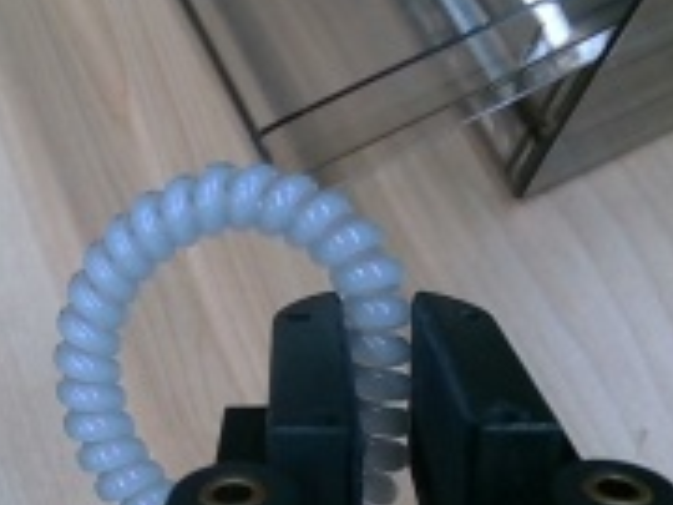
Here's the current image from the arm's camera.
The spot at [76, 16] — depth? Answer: 27.9 centimeters
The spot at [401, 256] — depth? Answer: 25.2 centimeters
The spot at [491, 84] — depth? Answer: 18.2 centimeters
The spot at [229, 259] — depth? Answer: 25.1 centimeters
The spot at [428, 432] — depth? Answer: 8.7 centimeters
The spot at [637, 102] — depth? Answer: 22.3 centimeters
